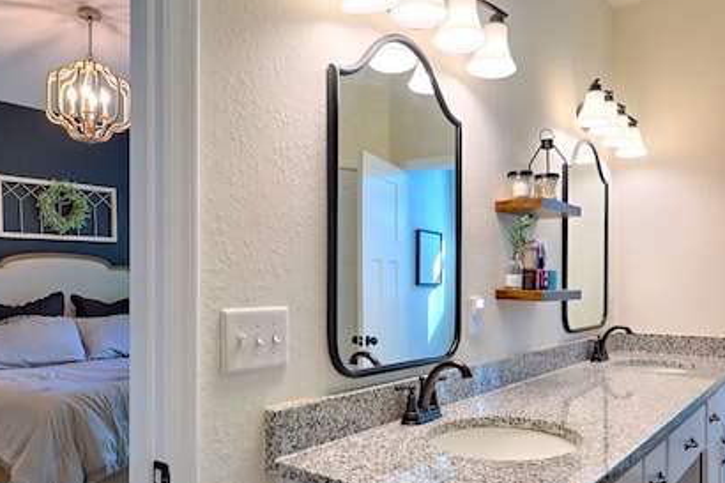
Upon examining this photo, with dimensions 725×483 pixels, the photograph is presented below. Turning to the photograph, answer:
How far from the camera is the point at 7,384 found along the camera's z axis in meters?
2.75

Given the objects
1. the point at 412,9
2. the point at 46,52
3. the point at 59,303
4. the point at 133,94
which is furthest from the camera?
the point at 59,303

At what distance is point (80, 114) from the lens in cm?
278

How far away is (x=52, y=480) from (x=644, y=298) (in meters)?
2.88

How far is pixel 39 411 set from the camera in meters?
2.36

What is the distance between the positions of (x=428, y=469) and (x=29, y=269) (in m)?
4.01

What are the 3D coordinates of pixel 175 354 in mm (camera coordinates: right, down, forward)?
(-316, 192, 918)

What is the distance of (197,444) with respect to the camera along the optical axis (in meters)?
0.93

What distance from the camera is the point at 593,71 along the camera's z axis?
281 centimetres

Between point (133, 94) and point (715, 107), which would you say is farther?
point (715, 107)

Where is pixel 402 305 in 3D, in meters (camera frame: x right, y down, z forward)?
(0.10, 0.17, 1.46)

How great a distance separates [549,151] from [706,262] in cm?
108

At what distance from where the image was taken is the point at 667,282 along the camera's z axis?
9.33ft

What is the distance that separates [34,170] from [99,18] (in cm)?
191

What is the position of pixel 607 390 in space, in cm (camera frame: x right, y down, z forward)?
(77, 47, 182)

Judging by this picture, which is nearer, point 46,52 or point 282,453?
point 282,453

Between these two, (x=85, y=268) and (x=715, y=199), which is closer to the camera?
(x=715, y=199)

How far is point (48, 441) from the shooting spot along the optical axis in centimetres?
228

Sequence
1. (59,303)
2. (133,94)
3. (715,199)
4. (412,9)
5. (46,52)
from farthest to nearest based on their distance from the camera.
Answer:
1. (59,303)
2. (46,52)
3. (715,199)
4. (412,9)
5. (133,94)

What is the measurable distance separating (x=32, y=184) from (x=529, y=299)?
3.92m

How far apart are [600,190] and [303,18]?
6.73 ft

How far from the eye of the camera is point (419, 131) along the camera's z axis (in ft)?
5.21

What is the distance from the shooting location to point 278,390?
1.10m
